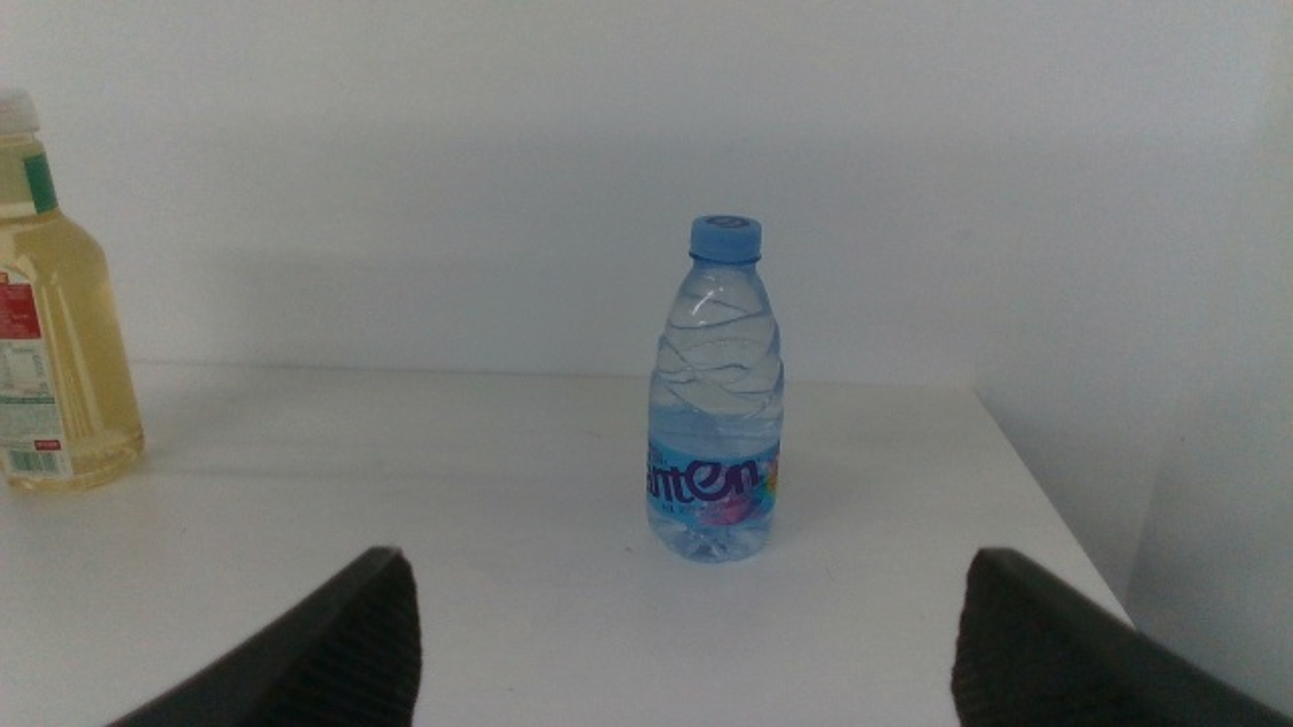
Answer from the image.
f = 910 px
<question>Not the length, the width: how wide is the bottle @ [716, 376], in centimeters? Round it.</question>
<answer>Somewhere near 6cm.</answer>
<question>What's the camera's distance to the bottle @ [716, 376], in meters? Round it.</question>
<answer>The bottle @ [716, 376] sits about 0.43m away.</answer>
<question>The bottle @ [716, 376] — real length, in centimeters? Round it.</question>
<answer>That's around 17cm.</answer>
